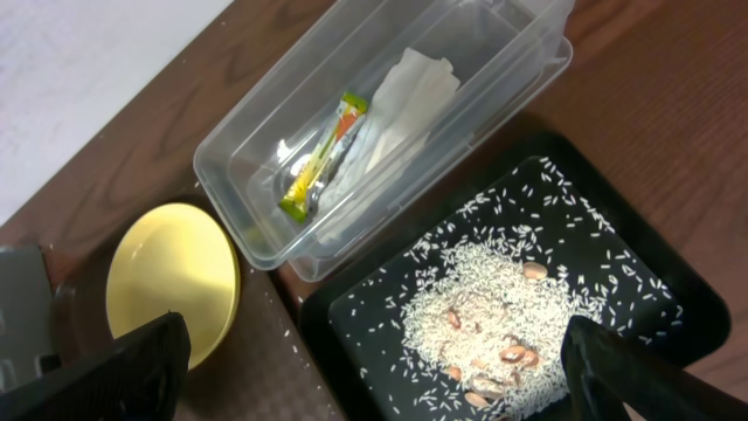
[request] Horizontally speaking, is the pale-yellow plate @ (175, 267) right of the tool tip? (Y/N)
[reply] N
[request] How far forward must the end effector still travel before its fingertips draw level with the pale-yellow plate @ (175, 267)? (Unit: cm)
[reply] 29.6 cm
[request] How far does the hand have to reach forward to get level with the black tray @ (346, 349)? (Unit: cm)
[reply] 19.7 cm
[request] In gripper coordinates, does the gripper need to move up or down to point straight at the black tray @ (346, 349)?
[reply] down
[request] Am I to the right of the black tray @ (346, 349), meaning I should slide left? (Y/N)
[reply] Y
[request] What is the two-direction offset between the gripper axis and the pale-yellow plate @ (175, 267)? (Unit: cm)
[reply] left 22.7 cm, then down 17.1 cm
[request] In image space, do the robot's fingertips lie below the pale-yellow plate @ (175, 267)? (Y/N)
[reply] Y
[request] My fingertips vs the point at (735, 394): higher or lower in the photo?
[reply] higher
